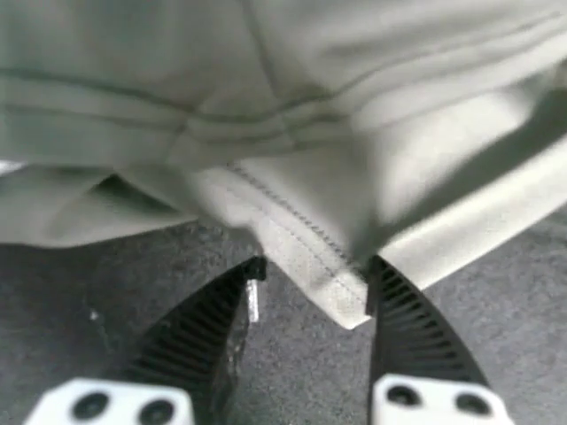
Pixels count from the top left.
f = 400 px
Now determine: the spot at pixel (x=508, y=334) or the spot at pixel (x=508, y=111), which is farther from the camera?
the spot at pixel (x=508, y=334)

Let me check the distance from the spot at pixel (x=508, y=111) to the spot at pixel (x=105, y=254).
14.6cm

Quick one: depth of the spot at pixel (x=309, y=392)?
18.2cm

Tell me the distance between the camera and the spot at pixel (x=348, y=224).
12.8cm

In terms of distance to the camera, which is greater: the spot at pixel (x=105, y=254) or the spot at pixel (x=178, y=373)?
the spot at pixel (x=105, y=254)

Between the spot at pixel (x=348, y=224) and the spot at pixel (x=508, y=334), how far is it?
8.9cm

